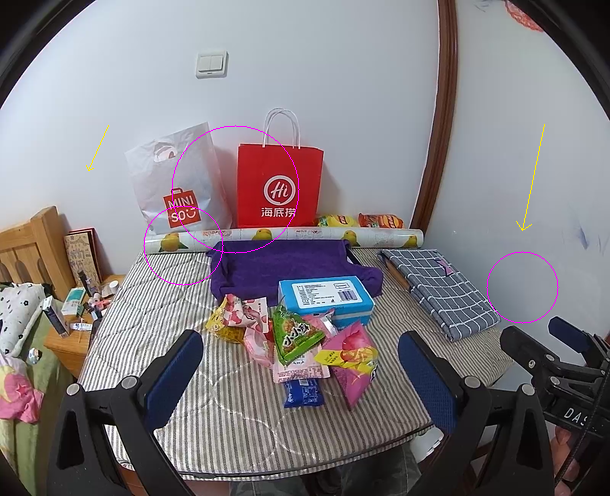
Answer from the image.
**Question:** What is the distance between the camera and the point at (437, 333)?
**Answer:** That's 413 mm.

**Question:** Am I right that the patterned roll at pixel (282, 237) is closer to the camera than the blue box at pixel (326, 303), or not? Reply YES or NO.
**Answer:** NO

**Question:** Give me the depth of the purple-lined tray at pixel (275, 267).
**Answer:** About 556 mm.

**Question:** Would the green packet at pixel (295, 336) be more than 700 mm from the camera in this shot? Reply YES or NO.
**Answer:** NO

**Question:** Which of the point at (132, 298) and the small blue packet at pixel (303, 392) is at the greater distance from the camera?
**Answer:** The point at (132, 298).

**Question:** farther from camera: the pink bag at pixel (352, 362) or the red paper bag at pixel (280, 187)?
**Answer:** The red paper bag sits farther back.

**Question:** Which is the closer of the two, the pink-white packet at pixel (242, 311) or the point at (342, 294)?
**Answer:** Should be the pink-white packet at pixel (242, 311).

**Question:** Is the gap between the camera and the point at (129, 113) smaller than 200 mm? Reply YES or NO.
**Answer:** NO

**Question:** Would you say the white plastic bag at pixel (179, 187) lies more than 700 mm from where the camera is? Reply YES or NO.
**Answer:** NO

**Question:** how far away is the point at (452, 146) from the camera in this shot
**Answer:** 651 mm.

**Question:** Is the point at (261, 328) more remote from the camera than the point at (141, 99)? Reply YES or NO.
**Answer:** NO

